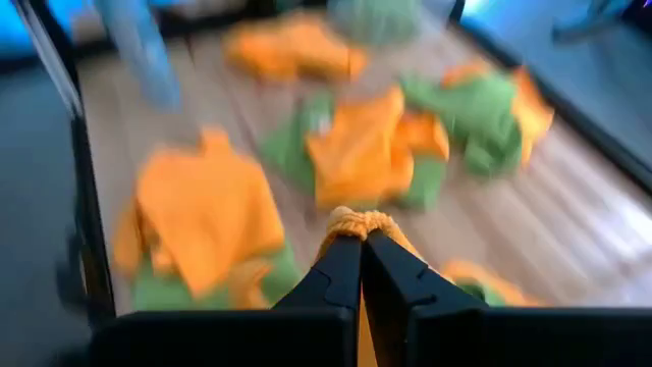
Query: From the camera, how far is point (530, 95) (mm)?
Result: Somewhere near 595mm.
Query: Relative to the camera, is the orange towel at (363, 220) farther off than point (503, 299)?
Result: no
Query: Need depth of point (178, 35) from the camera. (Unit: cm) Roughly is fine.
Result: Close to 64cm.
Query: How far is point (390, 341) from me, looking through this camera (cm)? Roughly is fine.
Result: 7cm or so.
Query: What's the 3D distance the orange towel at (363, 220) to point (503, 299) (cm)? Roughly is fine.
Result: Just about 35cm.
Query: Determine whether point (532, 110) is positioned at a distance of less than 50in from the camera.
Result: yes
